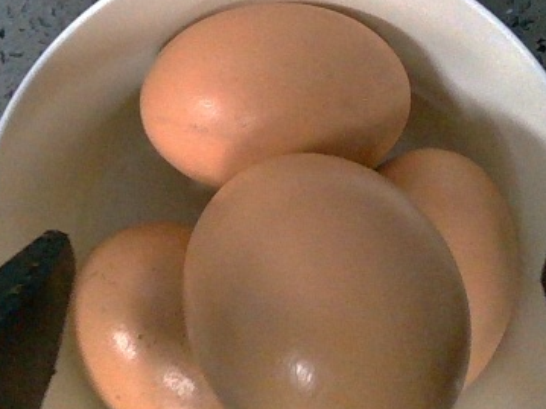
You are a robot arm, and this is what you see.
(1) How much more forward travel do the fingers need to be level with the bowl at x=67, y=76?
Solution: It's 3 centimetres.
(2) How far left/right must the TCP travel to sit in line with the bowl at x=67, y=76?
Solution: Roughly 4 centimetres to the left for the bowl at x=67, y=76.
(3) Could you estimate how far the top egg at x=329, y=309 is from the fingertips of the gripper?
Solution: It's 2 centimetres.
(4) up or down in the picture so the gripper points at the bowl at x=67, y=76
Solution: Up, in the camera frame.
